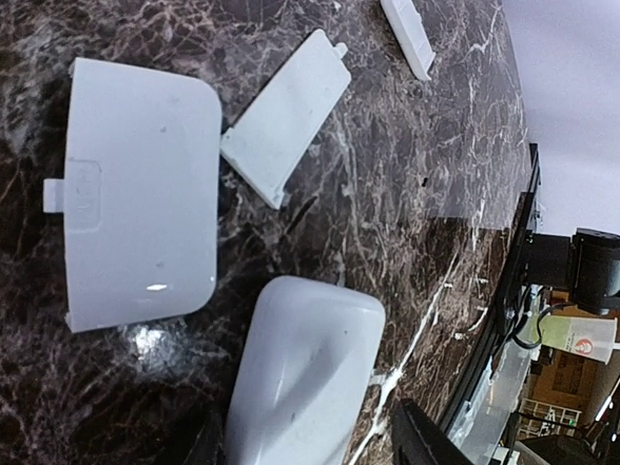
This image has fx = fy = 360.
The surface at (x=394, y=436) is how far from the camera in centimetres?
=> Around 8 centimeters
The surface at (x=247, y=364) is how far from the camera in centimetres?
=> Around 9 centimeters
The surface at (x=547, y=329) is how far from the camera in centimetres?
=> Around 59 centimeters
